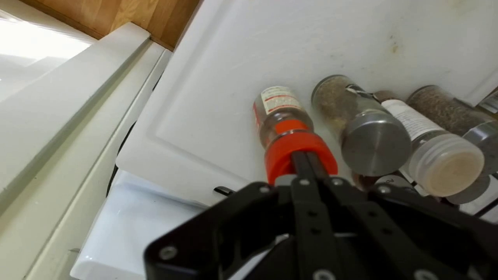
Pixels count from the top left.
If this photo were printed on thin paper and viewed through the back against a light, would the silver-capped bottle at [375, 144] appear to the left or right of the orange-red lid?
left
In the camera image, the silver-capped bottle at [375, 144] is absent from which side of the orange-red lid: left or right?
left
